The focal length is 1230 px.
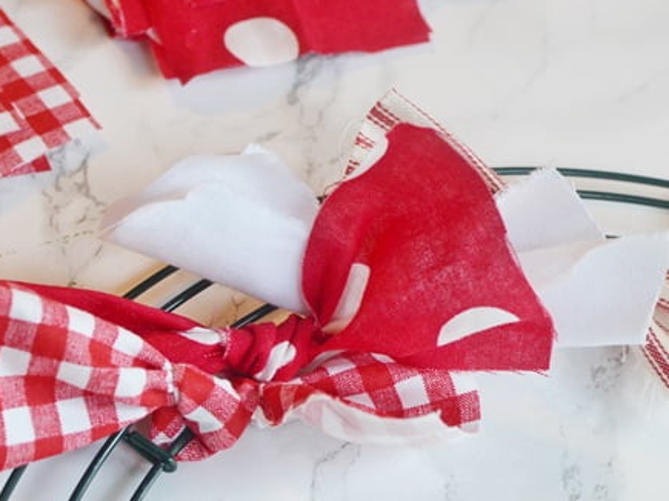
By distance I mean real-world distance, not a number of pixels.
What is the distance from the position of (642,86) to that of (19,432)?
0.39 meters

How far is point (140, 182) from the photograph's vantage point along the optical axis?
630 mm

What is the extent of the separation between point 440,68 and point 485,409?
0.22 metres

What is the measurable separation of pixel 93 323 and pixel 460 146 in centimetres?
17

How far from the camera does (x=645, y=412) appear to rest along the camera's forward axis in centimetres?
54

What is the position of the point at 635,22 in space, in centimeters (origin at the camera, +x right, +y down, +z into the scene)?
(18, -13, 71)

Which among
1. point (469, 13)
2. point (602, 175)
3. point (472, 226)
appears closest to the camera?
point (472, 226)

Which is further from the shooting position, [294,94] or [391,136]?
[294,94]

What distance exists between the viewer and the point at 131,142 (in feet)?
2.11

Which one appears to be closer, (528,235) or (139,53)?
(528,235)

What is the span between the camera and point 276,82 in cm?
67

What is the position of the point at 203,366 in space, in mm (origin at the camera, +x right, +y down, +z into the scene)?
(-52, 46, 496)

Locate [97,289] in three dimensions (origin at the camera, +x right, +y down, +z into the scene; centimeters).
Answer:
(-11, 2, 58)

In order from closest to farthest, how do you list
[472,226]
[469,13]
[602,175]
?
[472,226] → [602,175] → [469,13]

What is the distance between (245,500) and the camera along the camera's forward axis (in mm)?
512

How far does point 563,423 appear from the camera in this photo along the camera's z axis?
53cm

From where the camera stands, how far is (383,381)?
1.58ft

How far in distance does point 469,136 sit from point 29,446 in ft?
0.97

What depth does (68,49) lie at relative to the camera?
680mm

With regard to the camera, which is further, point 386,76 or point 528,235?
point 386,76

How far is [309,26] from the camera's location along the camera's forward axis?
67 centimetres

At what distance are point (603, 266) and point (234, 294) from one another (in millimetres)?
179
